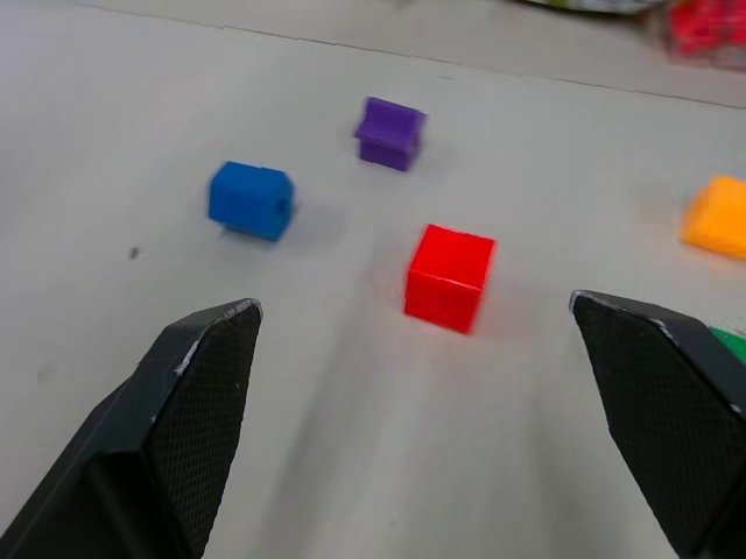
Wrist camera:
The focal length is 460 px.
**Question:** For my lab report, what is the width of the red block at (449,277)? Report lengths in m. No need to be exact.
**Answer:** About 0.03 m.

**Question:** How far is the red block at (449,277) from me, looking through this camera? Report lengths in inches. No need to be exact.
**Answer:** Around 7 in.

